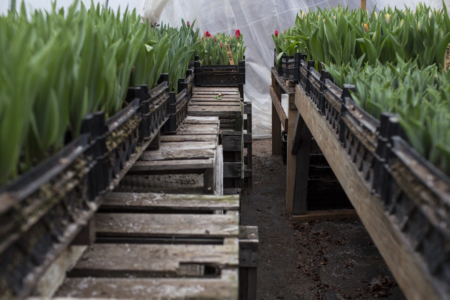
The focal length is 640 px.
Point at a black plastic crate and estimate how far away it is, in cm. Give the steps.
Pixel: (360, 139)
Endpoints: (350, 98), (371, 191)
Size in the image = sqrt((371 - 350)^2 + (191 - 98)^2) = 95 px
Actual size ≈ 33.6 cm
Depth = focal length * actual size / size in the image = 640 * 33.6 / 95 = 226.4 cm
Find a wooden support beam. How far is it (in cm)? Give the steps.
Pixel: (290, 163)
Endpoints: (289, 214), (292, 109)
Size in the image = sqrt((292 - 289)^2 + (214 - 109)^2) = 105 px
Actual size ≈ 73.7 cm
Depth = focal length * actual size / size in the image = 640 * 73.7 / 105 = 449.2 cm
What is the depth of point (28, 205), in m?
1.693
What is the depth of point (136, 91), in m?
2.397
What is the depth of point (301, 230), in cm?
430.0
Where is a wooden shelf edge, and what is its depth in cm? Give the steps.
Pixel: (325, 215)
Endpoints: (292, 217), (356, 212)
Size in the image = sqrt((356 - 292)^2 + (217 - 212)^2) = 64 px
Actual size ≈ 44.7 cm
Depth = focal length * actual size / size in the image = 640 * 44.7 / 64 = 447.0 cm
